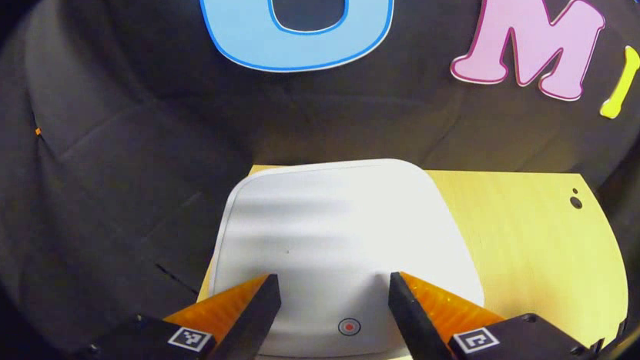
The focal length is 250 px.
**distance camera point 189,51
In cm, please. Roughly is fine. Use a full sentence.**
Relative to the camera, point 189,51 sits at a depth of 32 centimetres.

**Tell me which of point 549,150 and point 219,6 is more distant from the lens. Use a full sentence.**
Between point 549,150 and point 219,6, the more distant from the lens is point 549,150.

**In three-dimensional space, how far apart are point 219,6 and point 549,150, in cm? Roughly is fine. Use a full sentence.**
The estimated distance from point 549,150 to point 219,6 is 83 centimetres.

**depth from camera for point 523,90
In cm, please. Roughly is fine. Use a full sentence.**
By my estimate, point 523,90 is 33 centimetres from the camera.

